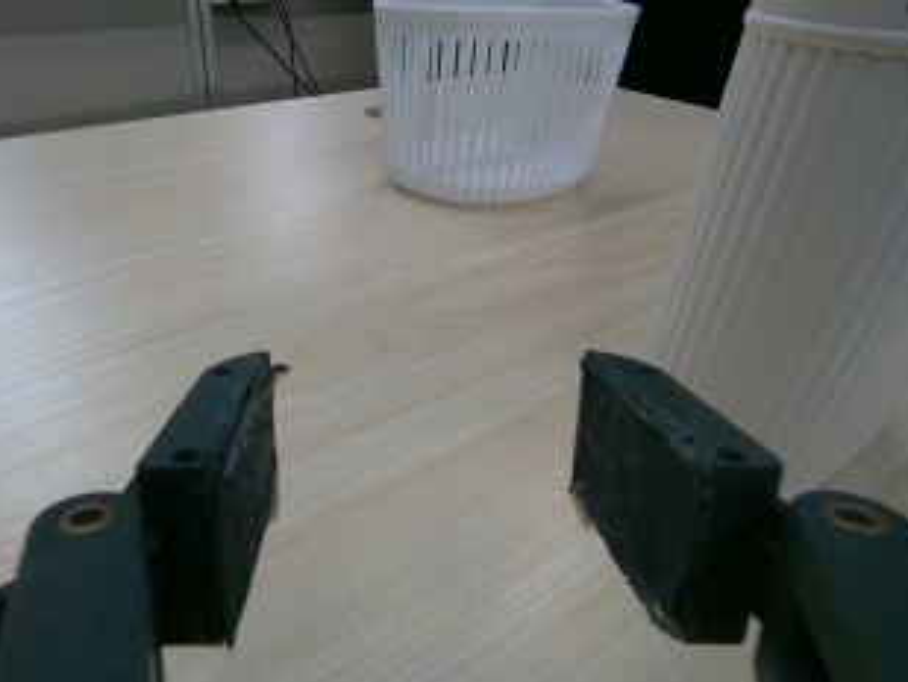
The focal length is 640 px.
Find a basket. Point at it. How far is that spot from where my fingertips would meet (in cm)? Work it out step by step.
Where the fingertips would meet: at (430, 395), depth ≈ 11.4 cm
Basket: at (498, 69), depth ≈ 30.3 cm
Forward = object depth - fingertip depth = 30.3 - 11.4 = 18.9 cm
Right of the fingertips ≈ 4.9 cm
Down from the fingertips ≈ -14.3 cm
Total distance = √(forward² + right² + down²) = √(18.9² + 4.9² + (-14.3)²) = 24.2 cm
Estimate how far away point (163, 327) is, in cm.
23.9
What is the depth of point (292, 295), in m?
0.26
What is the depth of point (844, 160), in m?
0.13
